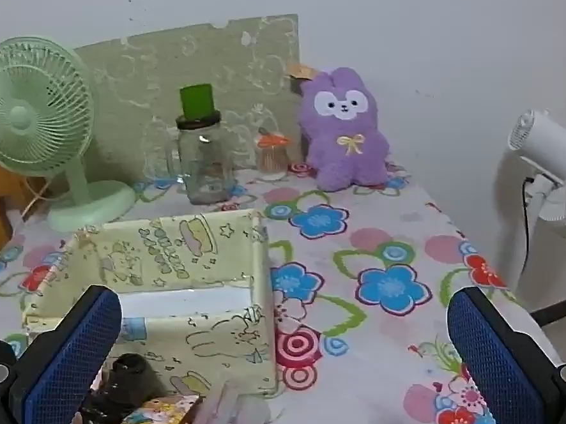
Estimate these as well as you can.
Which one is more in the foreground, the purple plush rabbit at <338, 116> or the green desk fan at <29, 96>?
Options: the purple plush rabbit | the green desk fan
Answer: the green desk fan
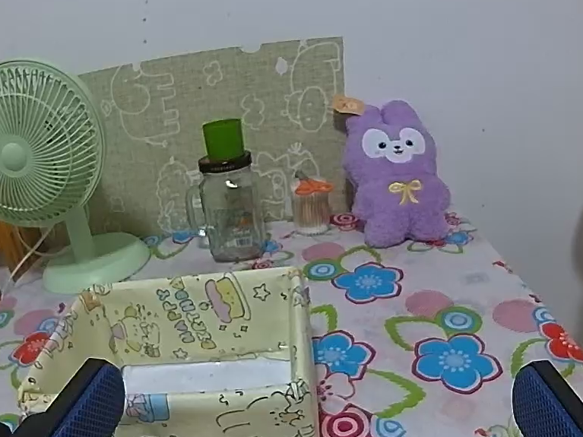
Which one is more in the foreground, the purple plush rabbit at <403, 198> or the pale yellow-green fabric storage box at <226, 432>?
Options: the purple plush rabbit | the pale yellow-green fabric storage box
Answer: the pale yellow-green fabric storage box
